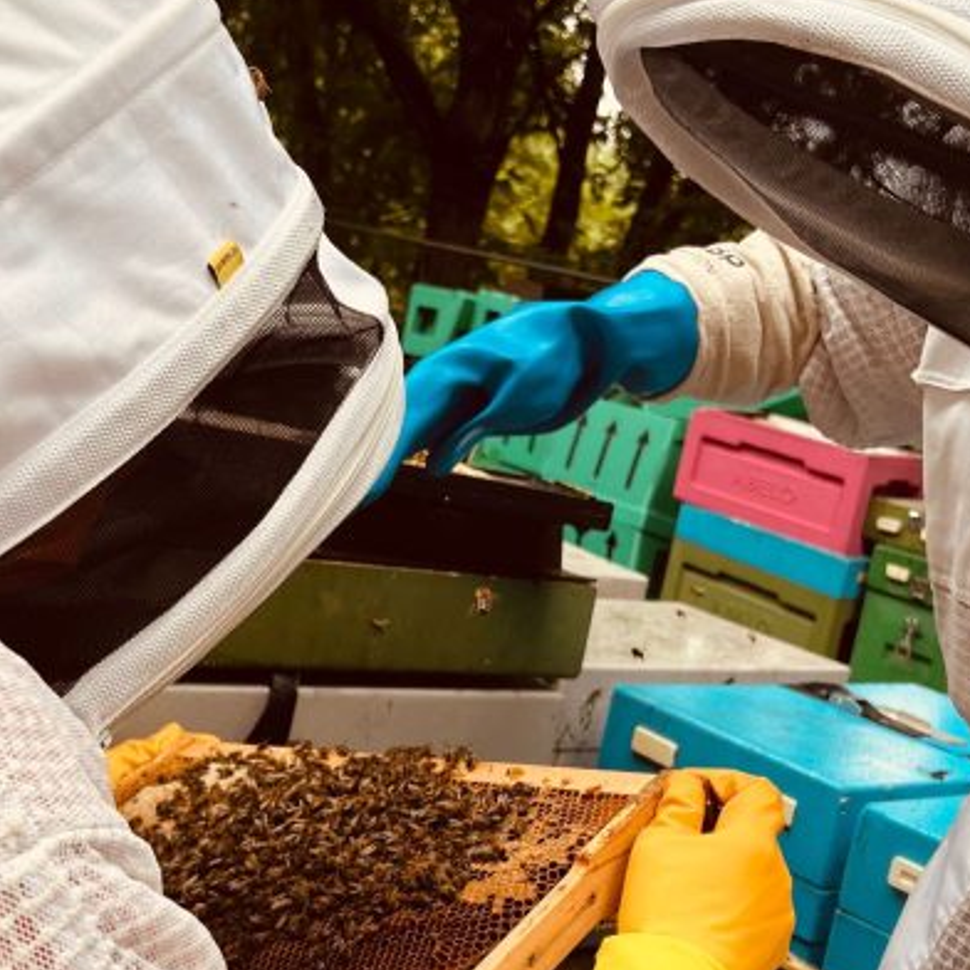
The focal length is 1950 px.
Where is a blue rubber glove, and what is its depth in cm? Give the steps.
Location: (545, 367)
Opposite edges: (369, 493), (696, 308)
Size in the image = √((696 − 369)² + (493 − 308)²) = 376 px
Real size ≈ 31.0 cm
Distance = focal length × real size ÷ size in the image = 1950 × 31.0 ÷ 376 = 160.8 cm
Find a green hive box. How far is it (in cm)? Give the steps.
Location: (414, 624)
Opposite edges: (206, 654), (587, 619)
Size in the image = √((587 − 206)² + (654 − 619)²) = 383 px
Real size ≈ 33.9 cm
Distance = focal length × real size ÷ size in the image = 1950 × 33.9 ÷ 383 = 172.6 cm
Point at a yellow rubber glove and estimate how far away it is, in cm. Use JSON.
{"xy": [689, 958], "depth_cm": 122.7}
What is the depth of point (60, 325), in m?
0.928
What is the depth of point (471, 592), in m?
1.740
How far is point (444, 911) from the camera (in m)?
1.338
